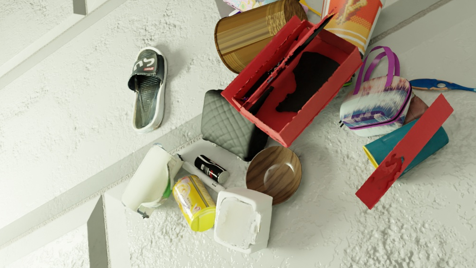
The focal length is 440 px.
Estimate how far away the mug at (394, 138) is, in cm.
73.5
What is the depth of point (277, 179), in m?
0.84
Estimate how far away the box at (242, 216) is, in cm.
80.0
